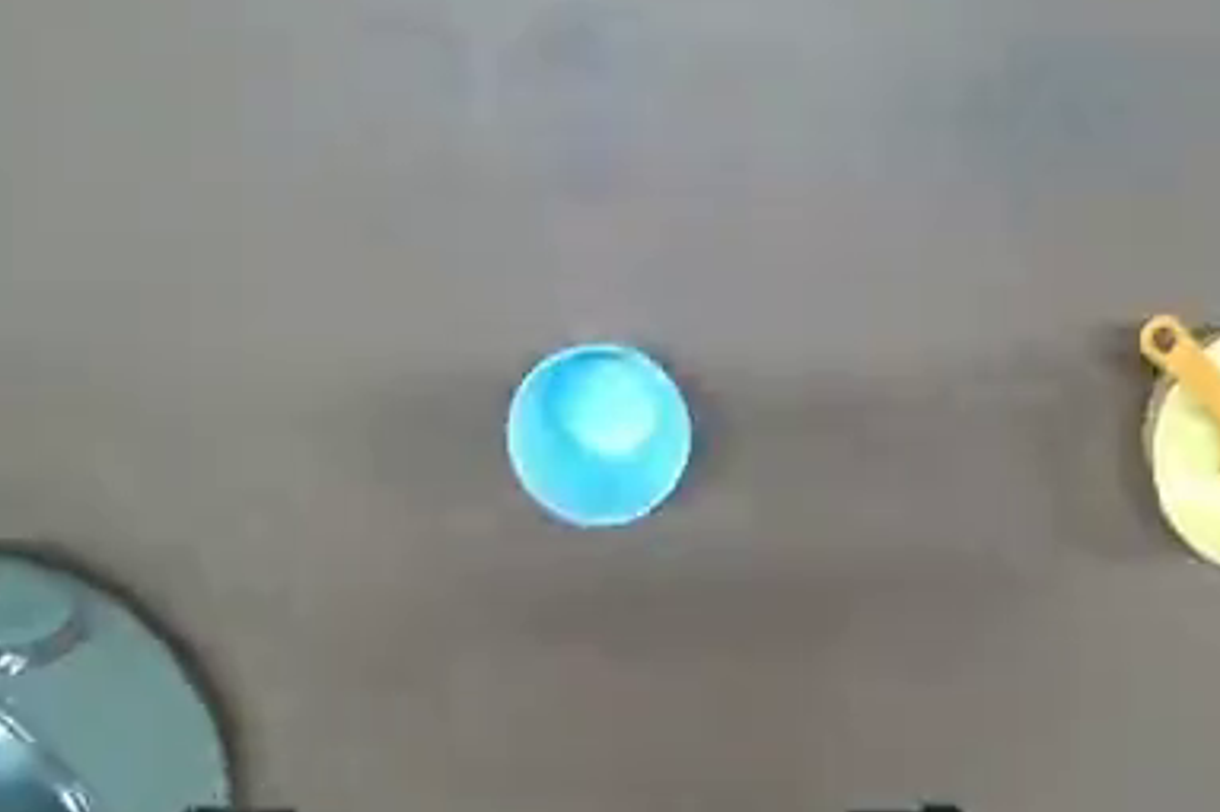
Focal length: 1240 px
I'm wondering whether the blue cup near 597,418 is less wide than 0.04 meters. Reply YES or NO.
NO
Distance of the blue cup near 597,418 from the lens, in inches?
23.4 inches
